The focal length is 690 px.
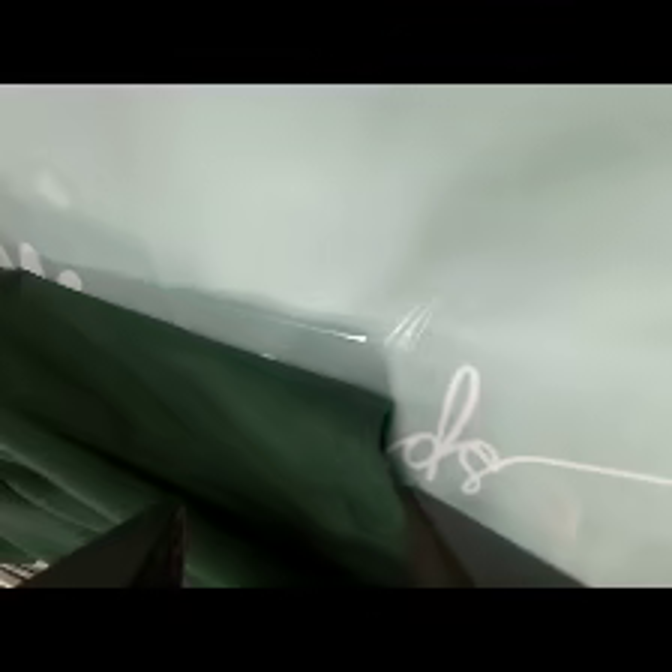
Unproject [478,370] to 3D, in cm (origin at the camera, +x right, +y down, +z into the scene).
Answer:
(4.8, -0.1, 17.8)

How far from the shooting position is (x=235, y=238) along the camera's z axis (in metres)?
0.199

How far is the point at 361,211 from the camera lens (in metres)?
0.171

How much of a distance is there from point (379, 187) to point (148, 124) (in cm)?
7.2

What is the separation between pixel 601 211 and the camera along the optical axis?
5.50 inches

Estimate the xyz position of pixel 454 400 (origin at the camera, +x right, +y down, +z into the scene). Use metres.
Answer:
(0.045, 0.007, 0.189)

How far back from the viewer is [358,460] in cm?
21.4

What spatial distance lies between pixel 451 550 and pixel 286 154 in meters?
0.104

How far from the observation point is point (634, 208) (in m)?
0.136

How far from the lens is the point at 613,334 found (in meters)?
0.153

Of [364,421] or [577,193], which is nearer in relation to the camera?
[577,193]

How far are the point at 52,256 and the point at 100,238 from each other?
0.032m

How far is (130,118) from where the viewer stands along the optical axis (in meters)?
0.194

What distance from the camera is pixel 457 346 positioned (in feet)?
0.582

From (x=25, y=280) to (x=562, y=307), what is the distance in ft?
0.639

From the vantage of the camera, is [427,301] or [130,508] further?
[130,508]

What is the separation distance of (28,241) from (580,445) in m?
0.200

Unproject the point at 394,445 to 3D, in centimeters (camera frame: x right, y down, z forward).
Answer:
(3.2, 2.2, 21.2)

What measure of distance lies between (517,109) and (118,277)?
14.7cm

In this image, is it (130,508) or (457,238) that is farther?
(130,508)

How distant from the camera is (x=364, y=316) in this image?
0.189 meters
